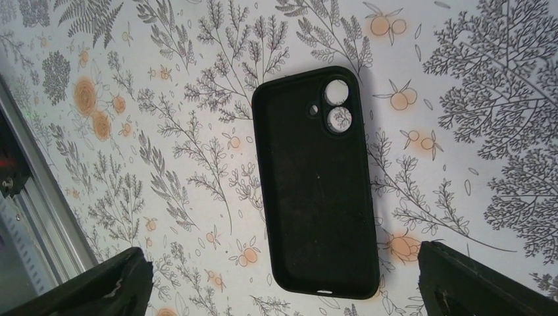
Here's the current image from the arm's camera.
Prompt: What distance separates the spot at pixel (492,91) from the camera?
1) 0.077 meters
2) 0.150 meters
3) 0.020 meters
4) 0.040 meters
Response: 2

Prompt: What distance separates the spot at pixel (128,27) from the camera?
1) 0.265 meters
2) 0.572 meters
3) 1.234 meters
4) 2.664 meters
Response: 1

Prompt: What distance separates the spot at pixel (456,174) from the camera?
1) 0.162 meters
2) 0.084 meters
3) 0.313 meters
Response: 1

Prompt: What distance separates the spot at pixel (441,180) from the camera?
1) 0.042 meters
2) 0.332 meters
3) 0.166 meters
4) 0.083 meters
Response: 3

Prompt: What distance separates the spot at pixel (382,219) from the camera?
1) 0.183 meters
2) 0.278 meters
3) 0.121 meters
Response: 1

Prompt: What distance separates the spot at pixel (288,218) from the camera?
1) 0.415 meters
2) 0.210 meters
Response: 2

